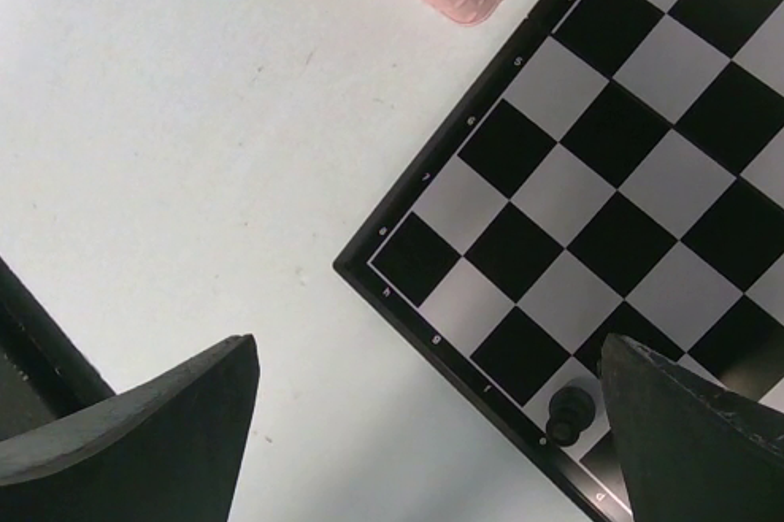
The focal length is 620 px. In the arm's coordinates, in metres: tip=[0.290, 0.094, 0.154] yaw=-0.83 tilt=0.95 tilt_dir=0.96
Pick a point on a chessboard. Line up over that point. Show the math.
Chessboard: pixel (684, 167)
Where the gripper would land: (516, 325)
Offset right in the image ≈ 0.068 m
Offset up in the image ≈ 0.062 m
Image right, in the arm's axes = (cos(yaw), sin(yaw)) = (cos(-0.83), sin(-0.83)) = (0.675, -0.738)
Image up, in the arm's axes = (-sin(yaw), cos(yaw)) = (0.738, 0.675)
Move = offset right * image right + offset up * image up = 0.068 * (0.675, -0.738) + 0.062 * (0.738, 0.675) = (0.092, -0.008) m
Target = tip + move = (0.290, 0.094) + (0.092, -0.008) = (0.382, 0.086) m
Distance to move = sqrt(0.092^2 + (-0.008)^2) = 0.092 m
Already lined up (within 0.02 m)? 0.092 >= 0.02, so no
